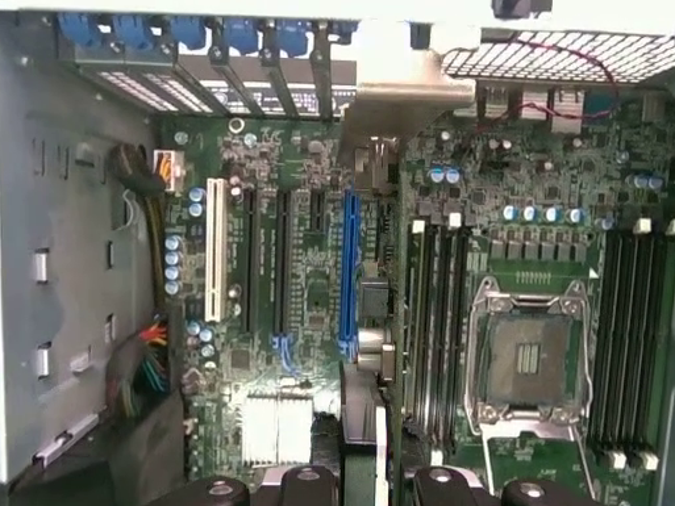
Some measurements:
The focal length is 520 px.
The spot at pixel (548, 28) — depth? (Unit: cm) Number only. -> 16.9
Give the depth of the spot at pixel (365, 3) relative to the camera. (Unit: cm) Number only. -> 16.7
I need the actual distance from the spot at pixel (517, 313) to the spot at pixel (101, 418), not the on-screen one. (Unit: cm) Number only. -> 24.4
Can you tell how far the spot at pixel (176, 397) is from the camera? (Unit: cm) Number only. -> 29.9
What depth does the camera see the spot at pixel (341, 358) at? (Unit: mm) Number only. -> 326
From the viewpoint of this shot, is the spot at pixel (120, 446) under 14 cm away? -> No
